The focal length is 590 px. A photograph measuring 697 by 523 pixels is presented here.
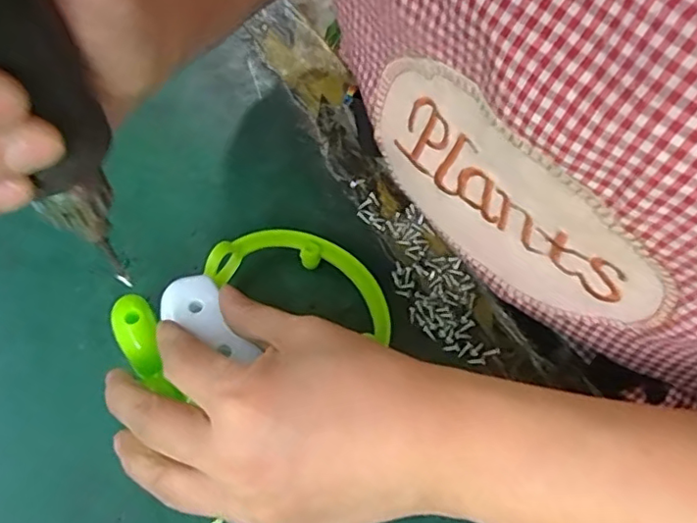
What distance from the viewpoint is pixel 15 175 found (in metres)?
0.15

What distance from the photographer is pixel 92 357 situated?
0.967 ft

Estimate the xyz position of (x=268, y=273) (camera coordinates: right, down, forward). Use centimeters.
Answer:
(-4.5, 0.6, 32.2)

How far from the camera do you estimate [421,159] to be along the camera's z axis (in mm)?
245

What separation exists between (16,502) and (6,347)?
0.260 ft

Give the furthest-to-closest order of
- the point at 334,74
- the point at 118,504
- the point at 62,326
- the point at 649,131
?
1. the point at 334,74
2. the point at 62,326
3. the point at 118,504
4. the point at 649,131

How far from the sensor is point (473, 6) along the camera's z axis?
0.17 meters

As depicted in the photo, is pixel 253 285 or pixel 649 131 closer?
pixel 649 131

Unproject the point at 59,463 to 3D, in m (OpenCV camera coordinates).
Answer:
(-0.139, 0.097, 0.270)

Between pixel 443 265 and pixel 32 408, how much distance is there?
22.6cm

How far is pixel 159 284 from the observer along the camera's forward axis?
0.31 metres

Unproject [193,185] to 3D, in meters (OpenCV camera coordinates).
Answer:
(-0.094, -0.046, 0.349)

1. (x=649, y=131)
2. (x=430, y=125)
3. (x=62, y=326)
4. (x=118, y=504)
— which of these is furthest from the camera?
(x=62, y=326)

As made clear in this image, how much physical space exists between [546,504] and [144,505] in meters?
0.17

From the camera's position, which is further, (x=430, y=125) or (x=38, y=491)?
(x=38, y=491)

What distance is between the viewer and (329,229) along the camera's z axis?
33.7 cm

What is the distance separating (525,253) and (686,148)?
0.09 meters

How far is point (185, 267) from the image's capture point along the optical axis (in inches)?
12.71

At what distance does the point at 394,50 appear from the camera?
22.2 centimetres

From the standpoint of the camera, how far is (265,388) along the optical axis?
193 millimetres

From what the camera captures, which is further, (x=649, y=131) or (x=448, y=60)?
(x=448, y=60)

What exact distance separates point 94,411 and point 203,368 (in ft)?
0.37

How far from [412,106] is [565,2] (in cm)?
8.6
